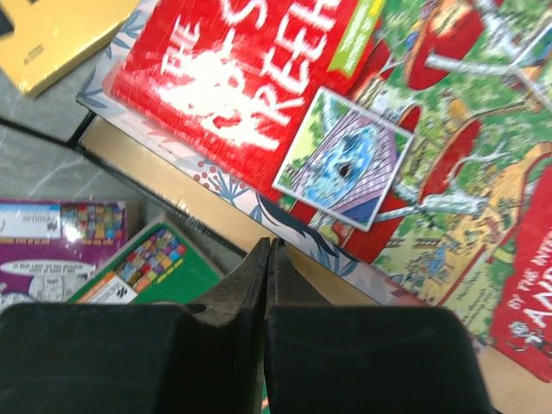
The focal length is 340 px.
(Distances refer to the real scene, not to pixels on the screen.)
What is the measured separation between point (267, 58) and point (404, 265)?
3.53 inches

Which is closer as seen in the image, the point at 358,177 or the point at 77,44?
the point at 358,177

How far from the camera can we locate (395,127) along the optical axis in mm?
121

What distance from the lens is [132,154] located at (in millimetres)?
147

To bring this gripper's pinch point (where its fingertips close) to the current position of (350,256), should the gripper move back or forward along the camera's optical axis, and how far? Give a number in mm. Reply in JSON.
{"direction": "back", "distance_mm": 22}

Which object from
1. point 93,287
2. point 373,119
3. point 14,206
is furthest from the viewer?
point 14,206

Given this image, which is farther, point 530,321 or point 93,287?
point 93,287

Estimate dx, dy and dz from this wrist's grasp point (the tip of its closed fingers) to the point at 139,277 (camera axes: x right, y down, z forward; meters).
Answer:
(-0.108, 0.038, 0.117)

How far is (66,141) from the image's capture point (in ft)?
1.02

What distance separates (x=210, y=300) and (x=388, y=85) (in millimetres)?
94

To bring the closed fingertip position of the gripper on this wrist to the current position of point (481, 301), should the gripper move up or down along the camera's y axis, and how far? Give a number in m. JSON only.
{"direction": "down", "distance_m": 0.018}

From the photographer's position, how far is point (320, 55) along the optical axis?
118 millimetres

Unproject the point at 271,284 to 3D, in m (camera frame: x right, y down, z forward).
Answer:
(-0.003, 0.022, 0.094)

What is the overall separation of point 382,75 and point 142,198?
0.26 meters

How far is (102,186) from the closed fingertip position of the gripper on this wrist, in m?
0.23

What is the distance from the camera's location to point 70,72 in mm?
308

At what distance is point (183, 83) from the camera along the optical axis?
121 mm

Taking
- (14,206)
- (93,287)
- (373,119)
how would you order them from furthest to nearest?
(14,206) > (93,287) > (373,119)

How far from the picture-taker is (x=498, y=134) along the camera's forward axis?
0.402 ft

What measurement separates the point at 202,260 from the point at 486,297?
0.20m

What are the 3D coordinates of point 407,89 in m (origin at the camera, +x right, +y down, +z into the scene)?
(0.044, -0.041, 0.120)

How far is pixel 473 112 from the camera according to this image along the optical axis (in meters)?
0.12

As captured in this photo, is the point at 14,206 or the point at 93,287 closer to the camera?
the point at 93,287

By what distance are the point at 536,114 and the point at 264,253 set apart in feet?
0.37

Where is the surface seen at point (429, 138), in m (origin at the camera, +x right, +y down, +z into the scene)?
(0.053, -0.024, 0.122)

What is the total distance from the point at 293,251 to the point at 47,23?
1.034 ft

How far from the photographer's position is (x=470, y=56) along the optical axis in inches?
4.69
